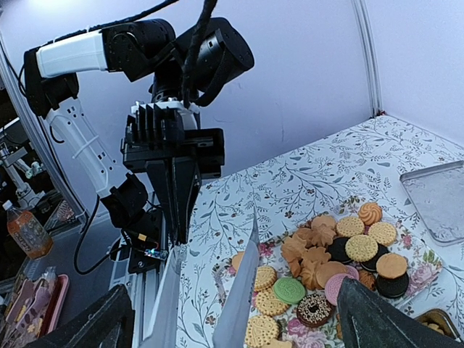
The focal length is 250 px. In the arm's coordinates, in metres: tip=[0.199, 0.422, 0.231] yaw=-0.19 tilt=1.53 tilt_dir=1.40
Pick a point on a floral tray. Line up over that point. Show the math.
Floral tray: at (424, 264)
Going straight down, the gripper lands at: (240, 305)
Gap right in the image ~ 0.208 m
Gap up in the image ~ 0.108 m
Image right, in the arm's axes = (cos(yaw), sin(yaw)) = (cos(-0.19), sin(-0.19)) = (0.982, -0.189)
Image up, in the arm's axes = (-sin(yaw), cos(yaw)) = (0.189, 0.982)
Move = gap right * image right + gap up * image up = 0.208 * (0.982, -0.189) + 0.108 * (0.189, 0.982) = (0.225, 0.067) m
New position = tip + move = (0.199, 0.422) + (0.225, 0.067) = (0.424, 0.489) m
Length of the move = sqrt(0.225**2 + 0.067**2) = 0.235 m
Lined up before the move (within 0.02 m)? 0.235 >= 0.02, so no
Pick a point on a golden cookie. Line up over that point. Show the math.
Golden cookie: at (361, 248)
Going straight down, the gripper lands at: (240, 305)
Gap right in the image ~ 0.125 m
Gap up in the image ~ 0.160 m
Image right, in the arm's axes = (cos(yaw), sin(yaw)) = (cos(-0.19), sin(-0.19)) = (0.982, -0.189)
Image up, in the arm's axes = (-sin(yaw), cos(yaw)) = (0.189, 0.982)
Move = gap right * image right + gap up * image up = 0.125 * (0.982, -0.189) + 0.160 * (0.189, 0.982) = (0.153, 0.133) m
New position = tip + move = (0.199, 0.422) + (0.153, 0.133) = (0.352, 0.555) m
Length of the move = sqrt(0.153**2 + 0.133**2) = 0.203 m
Lined up before the move (within 0.02 m)? 0.203 >= 0.02, so no
